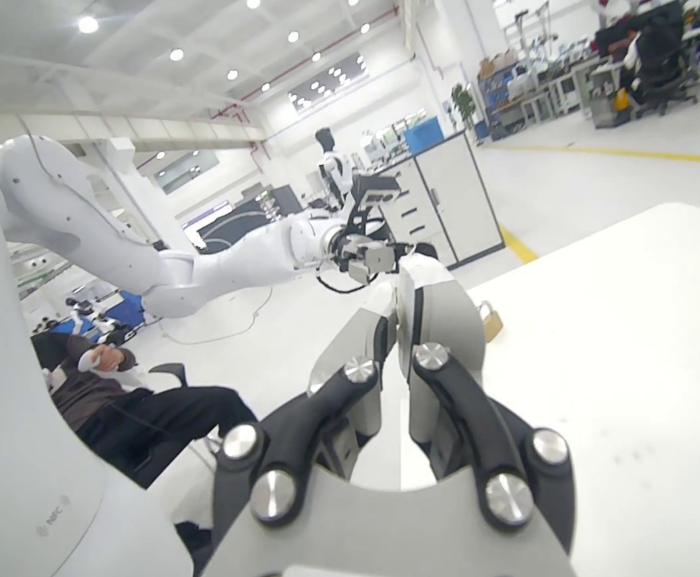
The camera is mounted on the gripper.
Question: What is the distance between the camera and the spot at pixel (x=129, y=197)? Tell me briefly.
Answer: 4.59m, roughly.

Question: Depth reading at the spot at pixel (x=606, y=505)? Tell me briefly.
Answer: 0.24m.

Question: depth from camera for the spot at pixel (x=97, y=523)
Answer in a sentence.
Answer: The spot at pixel (x=97, y=523) sits about 0.35m away.

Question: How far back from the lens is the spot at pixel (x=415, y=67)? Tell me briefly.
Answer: Roughly 5.33m.

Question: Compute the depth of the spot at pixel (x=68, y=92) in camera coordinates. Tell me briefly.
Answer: About 3.79m.

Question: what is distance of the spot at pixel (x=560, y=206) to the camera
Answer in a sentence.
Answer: I'd say 2.24m.

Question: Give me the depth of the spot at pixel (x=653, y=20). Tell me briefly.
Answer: About 2.38m from the camera.

